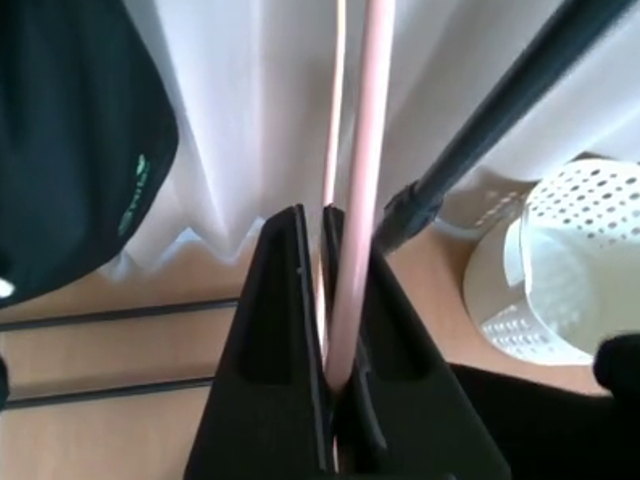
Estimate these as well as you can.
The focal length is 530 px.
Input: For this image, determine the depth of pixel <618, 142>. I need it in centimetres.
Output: 97.9cm
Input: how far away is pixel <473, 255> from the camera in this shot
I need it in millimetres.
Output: 1227mm
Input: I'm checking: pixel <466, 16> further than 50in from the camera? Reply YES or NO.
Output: NO
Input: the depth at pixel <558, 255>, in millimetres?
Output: 1294mm
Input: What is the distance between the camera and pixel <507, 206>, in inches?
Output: 43.8in
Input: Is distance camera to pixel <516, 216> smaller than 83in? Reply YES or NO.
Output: YES
